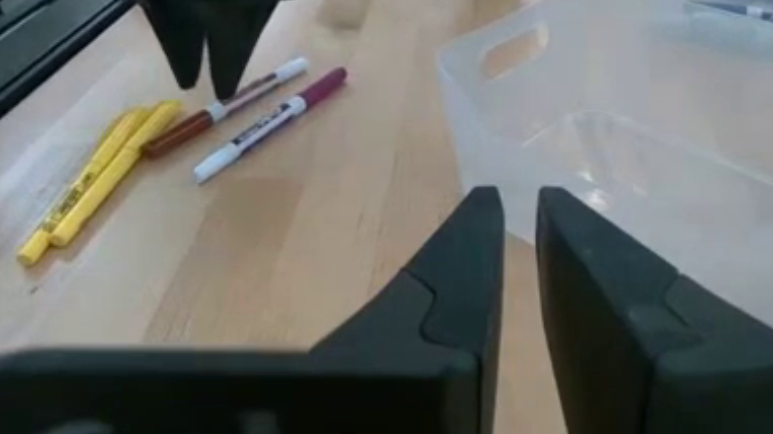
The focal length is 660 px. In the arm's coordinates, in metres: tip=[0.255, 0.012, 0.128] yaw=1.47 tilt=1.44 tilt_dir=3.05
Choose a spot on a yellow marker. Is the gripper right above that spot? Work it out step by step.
Yellow marker: at (118, 167)
Going straight down, the gripper lands: below the image
Gap right in the image ≈ -0.211 m
Gap up in the image ≈ 0.230 m
Image right, in the arm's axes = (cos(yaw), sin(yaw)) = (cos(1.47), sin(1.47)) = (0.101, 0.995)
Image up, in the arm's axes = (-sin(yaw), cos(yaw)) = (-0.995, 0.101)
Move = gap right · image right + gap up · image up = -0.211 · (0.101, 0.995) + 0.230 · (-0.995, 0.101) = (-0.250, -0.187) m
New position = tip + move = (0.255, 0.012) + (-0.250, -0.187) = (0.005, -0.175) m
Length of the move = √((-0.250)² + (-0.187)²) = 0.312 m
Lined up (within 0.02 m)? 0.312 ≥ 0.02, so no
